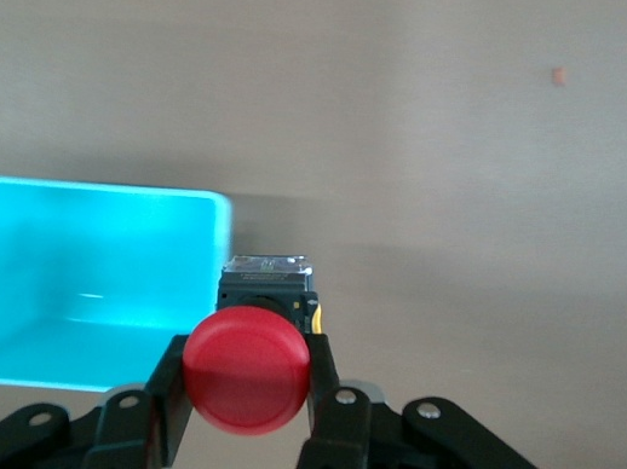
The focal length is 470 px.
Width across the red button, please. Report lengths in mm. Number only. 36
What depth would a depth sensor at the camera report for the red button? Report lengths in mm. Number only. 132
